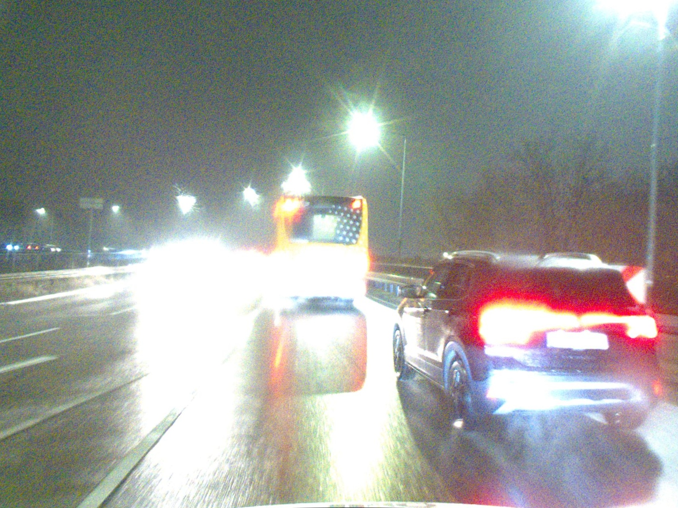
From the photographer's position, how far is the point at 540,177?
3653 centimetres

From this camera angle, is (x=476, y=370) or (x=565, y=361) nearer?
(x=565, y=361)

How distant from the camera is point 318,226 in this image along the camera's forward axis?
60.6 feet

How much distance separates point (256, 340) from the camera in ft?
41.8

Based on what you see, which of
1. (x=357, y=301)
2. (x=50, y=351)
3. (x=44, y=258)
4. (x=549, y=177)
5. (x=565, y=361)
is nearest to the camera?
(x=565, y=361)

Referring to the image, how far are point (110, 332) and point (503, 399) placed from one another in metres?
9.95

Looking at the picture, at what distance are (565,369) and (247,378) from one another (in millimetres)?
4646

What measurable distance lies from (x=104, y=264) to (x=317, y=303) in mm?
25881

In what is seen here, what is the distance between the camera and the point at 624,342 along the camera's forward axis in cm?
515

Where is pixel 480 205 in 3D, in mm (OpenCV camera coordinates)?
(7557, -2443, 36315)

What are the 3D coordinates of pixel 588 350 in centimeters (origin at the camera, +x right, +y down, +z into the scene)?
(187, 69, 512)

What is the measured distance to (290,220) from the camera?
1845cm

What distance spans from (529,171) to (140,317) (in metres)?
30.9

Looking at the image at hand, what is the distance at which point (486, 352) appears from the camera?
5.20 metres

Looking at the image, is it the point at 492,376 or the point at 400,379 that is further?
the point at 400,379

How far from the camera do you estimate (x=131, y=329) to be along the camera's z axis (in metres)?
13.9

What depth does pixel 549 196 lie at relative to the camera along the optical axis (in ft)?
121

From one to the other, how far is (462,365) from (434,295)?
4.72 feet

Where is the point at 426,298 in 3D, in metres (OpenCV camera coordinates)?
(0.96, 0.47, 7.46)

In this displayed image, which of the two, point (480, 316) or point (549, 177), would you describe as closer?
point (480, 316)

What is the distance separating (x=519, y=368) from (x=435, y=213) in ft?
120

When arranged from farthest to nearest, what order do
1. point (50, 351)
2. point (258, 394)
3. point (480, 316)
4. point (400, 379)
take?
point (50, 351) → point (400, 379) → point (258, 394) → point (480, 316)

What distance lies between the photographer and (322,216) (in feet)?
60.6
